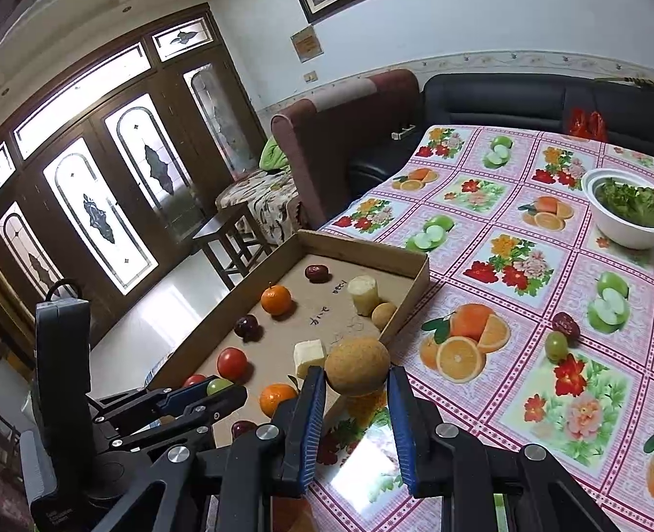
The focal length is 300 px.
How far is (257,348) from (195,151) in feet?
10.17

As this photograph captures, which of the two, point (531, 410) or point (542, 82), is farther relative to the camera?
point (542, 82)

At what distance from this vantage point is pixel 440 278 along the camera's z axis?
32.2 centimetres

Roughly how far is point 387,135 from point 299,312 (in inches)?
60.38

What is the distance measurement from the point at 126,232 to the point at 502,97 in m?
3.21

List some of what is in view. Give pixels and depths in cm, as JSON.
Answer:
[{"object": "green grape", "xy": [556, 344], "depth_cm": 18.7}, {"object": "tan round fruit", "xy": [357, 366], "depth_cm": 11.3}, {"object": "tablecloth", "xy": [589, 401], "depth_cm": 14.9}]

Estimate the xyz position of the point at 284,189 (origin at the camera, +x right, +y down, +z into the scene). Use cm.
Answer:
(-29.4, -52.5, 198.2)

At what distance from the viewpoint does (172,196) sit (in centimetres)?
276.9

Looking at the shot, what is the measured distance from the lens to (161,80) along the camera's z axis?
89.34 inches

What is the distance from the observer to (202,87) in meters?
2.62

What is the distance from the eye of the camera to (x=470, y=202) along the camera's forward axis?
16.06 inches

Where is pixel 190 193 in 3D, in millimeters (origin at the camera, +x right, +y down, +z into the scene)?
(-1456, -791, 2901)

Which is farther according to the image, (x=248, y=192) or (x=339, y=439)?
(x=248, y=192)

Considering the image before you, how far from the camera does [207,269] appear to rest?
2.57 m

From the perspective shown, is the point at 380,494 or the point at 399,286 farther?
the point at 399,286

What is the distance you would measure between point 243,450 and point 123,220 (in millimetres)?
3172

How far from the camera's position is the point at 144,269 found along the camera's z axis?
2.74 metres

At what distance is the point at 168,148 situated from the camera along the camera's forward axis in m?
2.59
